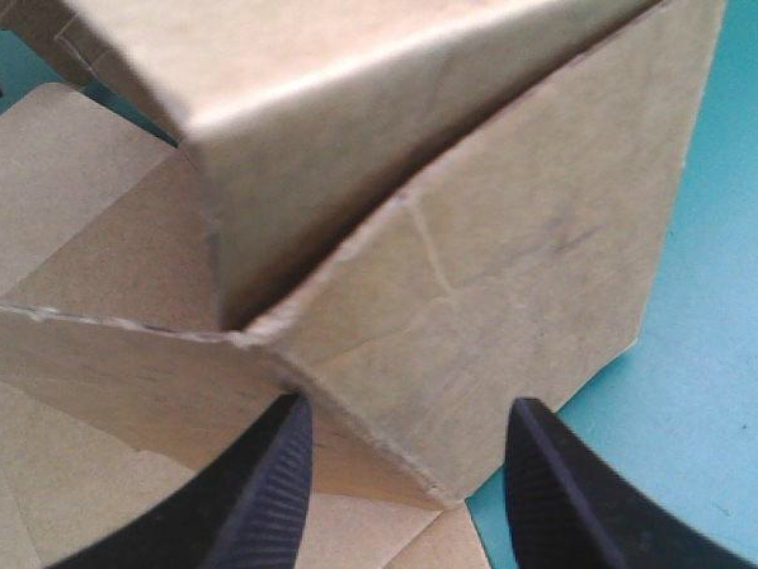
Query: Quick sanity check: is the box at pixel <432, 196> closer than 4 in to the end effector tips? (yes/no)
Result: yes
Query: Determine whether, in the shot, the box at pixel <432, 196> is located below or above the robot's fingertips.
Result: above
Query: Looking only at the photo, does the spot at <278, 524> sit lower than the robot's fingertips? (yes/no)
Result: yes
